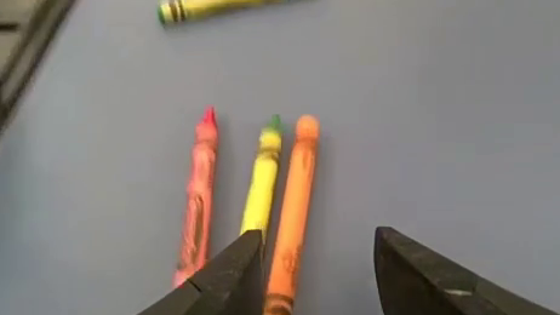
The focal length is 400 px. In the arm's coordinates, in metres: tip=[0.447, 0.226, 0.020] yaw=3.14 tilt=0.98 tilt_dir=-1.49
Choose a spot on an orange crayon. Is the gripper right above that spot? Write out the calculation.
Orange crayon: at (290, 234)
Going straight down, the gripper lands at: (322, 278)
Error right in the picture ≈ -0.009 m
Error up in the picture ≈ 0.011 m
Picture right, in the arm's axes = (cos(yaw), sin(yaw)) = (cos(3.14), sin(3.14)) = (-1.000, 0.002)
Picture up, in the arm's axes = (-sin(yaw), cos(yaw)) = (-0.002, -1.000)
Move = error right · picture right + error up · picture up = -0.009 · (-1.000, 0.002) + 0.011 · (-0.002, -1.000) = (0.009, -0.011) m
New position = tip + move = (0.447, 0.226) + (0.009, -0.011) = (0.456, 0.215) m
Length of the move = √(0.009² + (-0.011)²) = 0.014 m
Lined up (within 0.02 m)? 0.014 < 0.02, so yes
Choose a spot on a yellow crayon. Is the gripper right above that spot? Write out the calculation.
Yellow crayon: at (258, 178)
Going straight down, the gripper lands at: (322, 278)
Error right in the picture ≈ -0.020 m
Error up in the picture ≈ 0.033 m
Picture right, in the arm's axes = (cos(yaw), sin(yaw)) = (cos(3.14), sin(3.14)) = (-1.000, 0.002)
Picture up, in the arm's axes = (-sin(yaw), cos(yaw)) = (-0.002, -1.000)
Move = error right · picture right + error up · picture up = -0.020 · (-1.000, 0.002) + 0.033 · (-0.002, -1.000) = (0.020, -0.033) m
New position = tip + move = (0.447, 0.226) + (0.020, -0.033) = (0.467, 0.193) m
Length of the move = √(0.020² + (-0.033)²) = 0.039 m
Lined up (within 0.02 m)? 0.039 ≥ 0.02, so no
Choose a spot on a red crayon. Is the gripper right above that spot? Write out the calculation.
Red crayon: at (195, 194)
Going straight down, the gripper lands at: (322, 278)
Error right in the picture ≈ -0.041 m
Error up in the picture ≈ 0.028 m
Picture right, in the arm's axes = (cos(yaw), sin(yaw)) = (cos(3.14), sin(3.14)) = (-1.000, 0.002)
Picture up, in the arm's axes = (-sin(yaw), cos(yaw)) = (-0.002, -1.000)
Move = error right · picture right + error up · picture up = -0.041 · (-1.000, 0.002) + 0.028 · (-0.002, -1.000) = (0.041, -0.028) m
New position = tip + move = (0.447, 0.226) + (0.041, -0.028) = (0.488, 0.198) m
Length of the move = √(0.041² + (-0.028)²) = 0.050 m
Lined up (within 0.02 m)? 0.050 ≥ 0.02, so no
